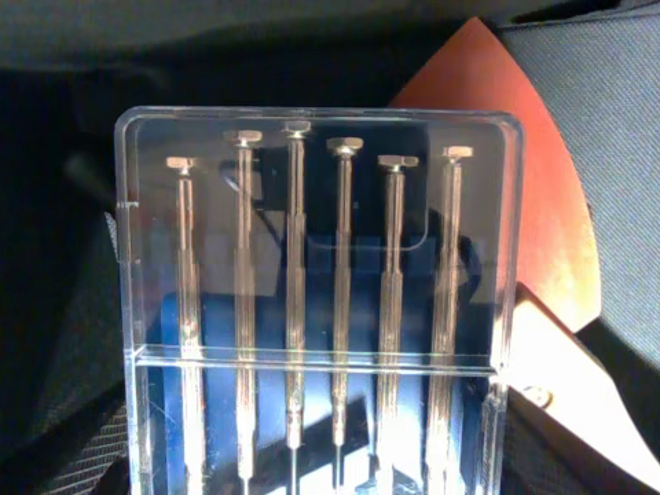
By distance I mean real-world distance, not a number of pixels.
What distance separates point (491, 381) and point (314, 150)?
5.8cm

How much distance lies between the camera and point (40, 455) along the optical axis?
0.060 m

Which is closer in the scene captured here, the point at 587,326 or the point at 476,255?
the point at 476,255

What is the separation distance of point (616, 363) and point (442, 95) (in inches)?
4.40

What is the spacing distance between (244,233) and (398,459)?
0.180 ft

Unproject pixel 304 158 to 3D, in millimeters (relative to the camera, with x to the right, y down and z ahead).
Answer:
(-5, -17, 84)

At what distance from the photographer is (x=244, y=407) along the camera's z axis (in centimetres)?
9.0

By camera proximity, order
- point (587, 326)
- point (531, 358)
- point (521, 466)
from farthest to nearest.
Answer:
point (587, 326) → point (531, 358) → point (521, 466)

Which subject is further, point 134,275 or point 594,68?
point 594,68

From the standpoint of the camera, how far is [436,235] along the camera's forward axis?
8.5 centimetres

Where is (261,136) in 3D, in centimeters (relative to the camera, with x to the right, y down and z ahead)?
(-1.3, -2.1, 8.3)

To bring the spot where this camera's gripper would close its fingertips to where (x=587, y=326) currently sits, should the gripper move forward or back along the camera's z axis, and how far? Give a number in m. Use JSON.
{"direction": "forward", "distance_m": 0.045}

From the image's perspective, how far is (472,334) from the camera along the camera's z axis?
8.8 centimetres

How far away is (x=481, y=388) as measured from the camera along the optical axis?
9.0 cm

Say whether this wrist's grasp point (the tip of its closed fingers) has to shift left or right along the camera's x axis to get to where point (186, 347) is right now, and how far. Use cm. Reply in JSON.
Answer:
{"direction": "left", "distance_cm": 2.5}

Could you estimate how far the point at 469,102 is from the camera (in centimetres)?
9.0

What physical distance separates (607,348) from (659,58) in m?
0.085

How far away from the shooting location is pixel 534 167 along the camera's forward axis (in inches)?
3.62

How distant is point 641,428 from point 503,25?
0.140 m

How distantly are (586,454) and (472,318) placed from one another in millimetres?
30

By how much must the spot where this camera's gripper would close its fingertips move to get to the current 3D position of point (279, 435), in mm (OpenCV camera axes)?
(-8, 5, -3)

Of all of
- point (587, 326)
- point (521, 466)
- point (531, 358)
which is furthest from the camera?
point (587, 326)

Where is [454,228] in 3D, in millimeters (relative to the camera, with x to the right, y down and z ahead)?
(23, -4, 85)

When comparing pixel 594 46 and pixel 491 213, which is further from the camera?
pixel 594 46

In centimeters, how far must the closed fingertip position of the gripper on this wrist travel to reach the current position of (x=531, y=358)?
4.9

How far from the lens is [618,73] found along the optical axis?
0.115 m

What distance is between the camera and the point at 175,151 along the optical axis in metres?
0.083
